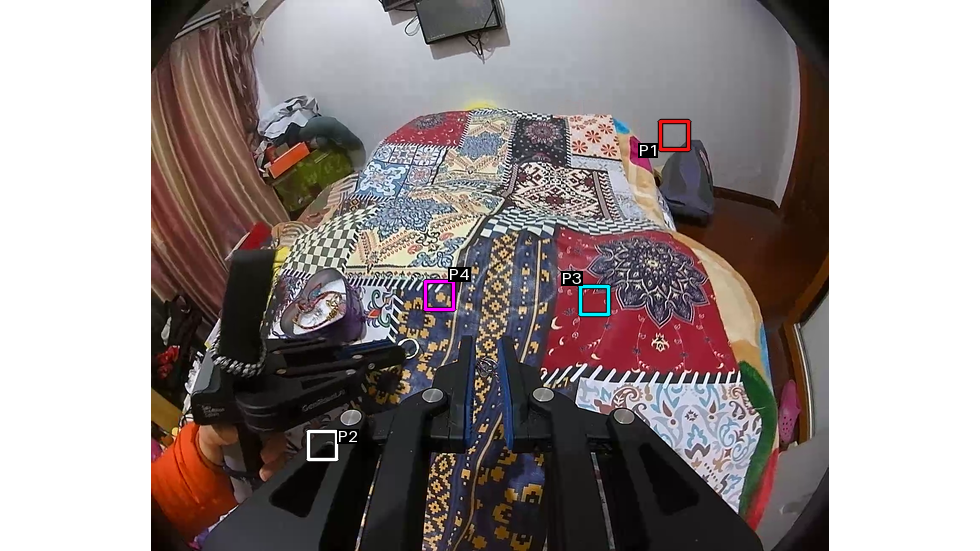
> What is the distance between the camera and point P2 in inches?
Approximately 2.0 inches
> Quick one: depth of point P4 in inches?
Approximately 9.6 inches
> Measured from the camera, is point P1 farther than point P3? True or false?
True
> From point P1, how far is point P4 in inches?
Approximately 60.7 inches
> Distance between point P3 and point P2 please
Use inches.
Approximately 7.5 inches
